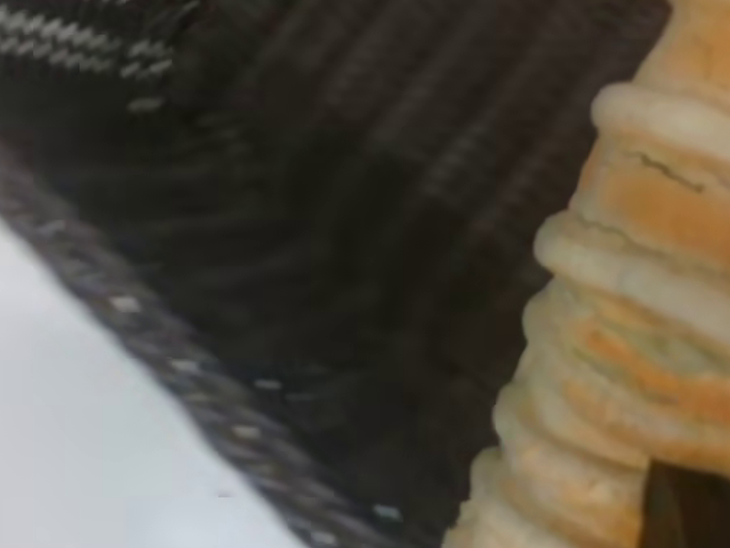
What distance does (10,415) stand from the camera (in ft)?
1.125

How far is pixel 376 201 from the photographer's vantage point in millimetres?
284

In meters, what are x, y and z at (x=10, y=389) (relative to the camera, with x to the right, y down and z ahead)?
(-0.135, 0.045, 0.343)

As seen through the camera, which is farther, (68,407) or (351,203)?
(68,407)

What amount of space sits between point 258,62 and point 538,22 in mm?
94

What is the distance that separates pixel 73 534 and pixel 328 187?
164 millimetres

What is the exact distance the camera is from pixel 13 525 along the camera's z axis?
0.341 meters

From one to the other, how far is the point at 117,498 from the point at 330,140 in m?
0.153

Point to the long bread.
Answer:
(709, 275)

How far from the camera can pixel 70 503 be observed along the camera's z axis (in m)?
0.333

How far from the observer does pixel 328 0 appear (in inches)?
11.53

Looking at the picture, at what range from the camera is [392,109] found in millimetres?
284

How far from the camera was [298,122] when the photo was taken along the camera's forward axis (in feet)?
0.967

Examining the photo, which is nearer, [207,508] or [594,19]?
[594,19]

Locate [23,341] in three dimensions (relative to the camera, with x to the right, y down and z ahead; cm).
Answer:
(-13.0, 2.6, 34.2)

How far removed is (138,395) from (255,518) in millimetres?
63

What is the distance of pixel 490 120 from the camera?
0.274 m

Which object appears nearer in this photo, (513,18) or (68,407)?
(513,18)
